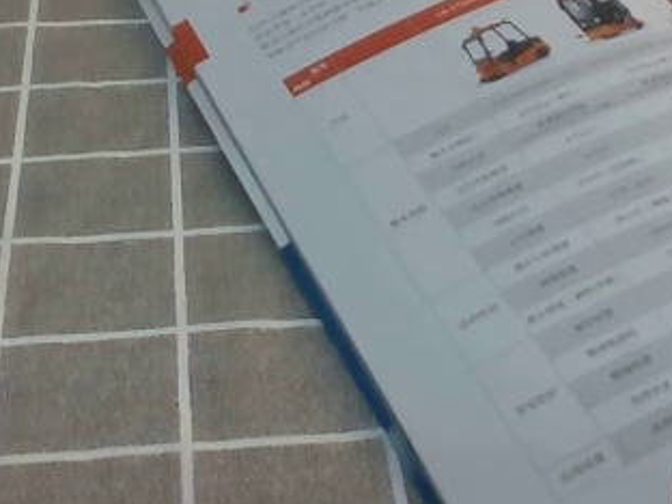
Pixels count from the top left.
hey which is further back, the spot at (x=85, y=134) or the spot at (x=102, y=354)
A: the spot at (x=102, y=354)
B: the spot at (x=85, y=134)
B

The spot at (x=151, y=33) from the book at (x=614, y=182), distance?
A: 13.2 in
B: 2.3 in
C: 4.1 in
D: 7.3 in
D

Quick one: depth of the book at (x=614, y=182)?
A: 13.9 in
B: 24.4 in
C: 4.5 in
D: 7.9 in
A

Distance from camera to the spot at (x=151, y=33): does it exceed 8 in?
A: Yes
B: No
A

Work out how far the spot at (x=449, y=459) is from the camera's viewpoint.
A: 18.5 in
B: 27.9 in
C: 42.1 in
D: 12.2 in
D

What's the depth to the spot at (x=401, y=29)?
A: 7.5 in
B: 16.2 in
B

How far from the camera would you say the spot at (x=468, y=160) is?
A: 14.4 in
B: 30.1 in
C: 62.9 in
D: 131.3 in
A

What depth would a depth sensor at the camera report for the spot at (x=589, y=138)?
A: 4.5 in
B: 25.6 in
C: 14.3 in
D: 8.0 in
C

